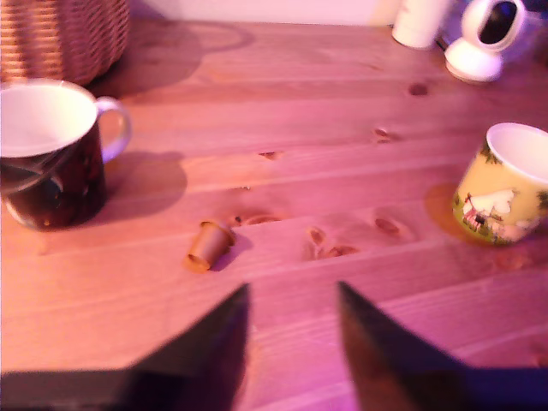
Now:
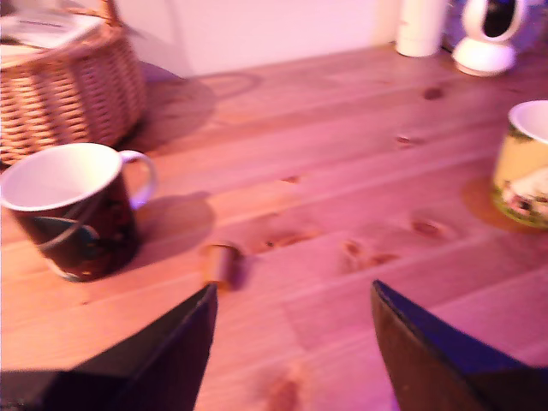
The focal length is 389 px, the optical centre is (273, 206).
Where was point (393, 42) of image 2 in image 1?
[391, 26]
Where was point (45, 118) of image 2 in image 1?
[19, 47]
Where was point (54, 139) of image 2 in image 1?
[25, 71]
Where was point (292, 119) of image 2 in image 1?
[278, 90]
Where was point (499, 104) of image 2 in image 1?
[477, 113]
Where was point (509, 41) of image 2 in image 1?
[500, 51]
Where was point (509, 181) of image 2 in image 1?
[471, 195]
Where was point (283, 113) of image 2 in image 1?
[270, 82]
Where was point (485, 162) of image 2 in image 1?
[453, 169]
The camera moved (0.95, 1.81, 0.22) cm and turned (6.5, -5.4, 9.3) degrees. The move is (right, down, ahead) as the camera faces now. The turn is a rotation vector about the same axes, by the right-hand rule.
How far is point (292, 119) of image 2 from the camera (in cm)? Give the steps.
In image 1: (278, 90)
Lens distortion: small
With the camera's turn undone = (278, 90) rotated by (-6.5, 5.4, -9.3) degrees = (299, 134)
Parallax in y = 134 - 119 = 15 px
Pixels from centre = 134 - 206 = -72 px
Depth = (focal length · move down - pixels from centre · move ahead) / parallax = (389 · 1.81 - (-72) · 0.22) / 15 = (704.09 - (-15.84)) / 15 = 719.93 / 15 = 48.0 cm
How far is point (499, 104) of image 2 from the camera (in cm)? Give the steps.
In image 1: (477, 113)
Lens distortion: small
With the camera's turn undone = (477, 113) rotated by (-6.5, 5.4, -9.3) degrees = (505, 119)
Parallax in y = 119 - 104 = 15 px
Pixels from centre = 119 - 206 = -87 px
Depth = (focal length · move down - pixels from centre · move ahead) / parallax = (389 · 1.81 - (-87) · 0.22) / 15 = (704.09 - (-19.14)) / 15 = 723.23 / 15 = 48.2 cm
